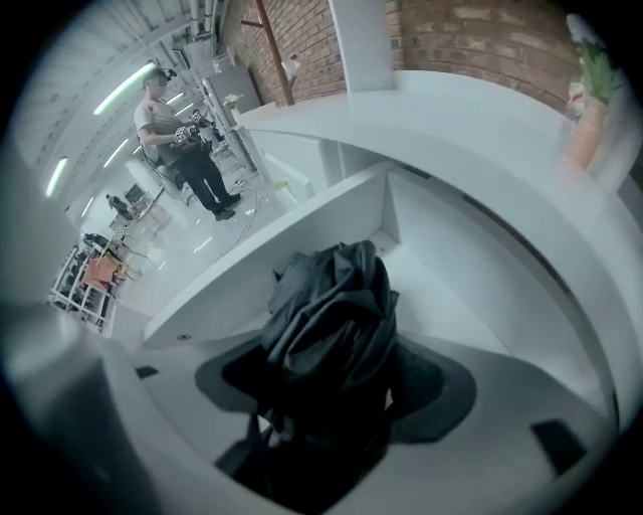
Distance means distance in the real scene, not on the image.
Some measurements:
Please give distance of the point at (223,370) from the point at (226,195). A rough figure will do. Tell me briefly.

Roughly 1.9 m in a straight line.

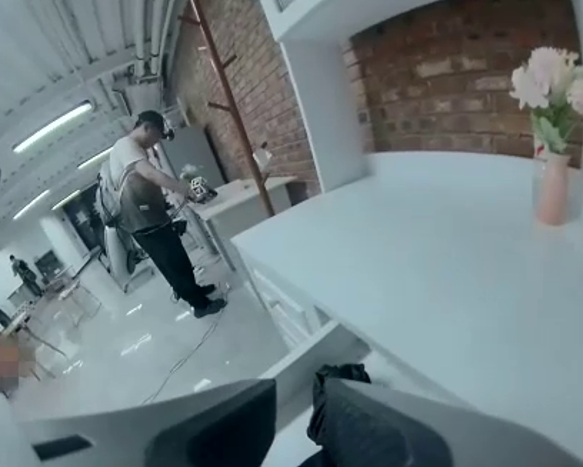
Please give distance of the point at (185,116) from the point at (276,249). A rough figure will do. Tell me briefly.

Roughly 3.2 m in a straight line.

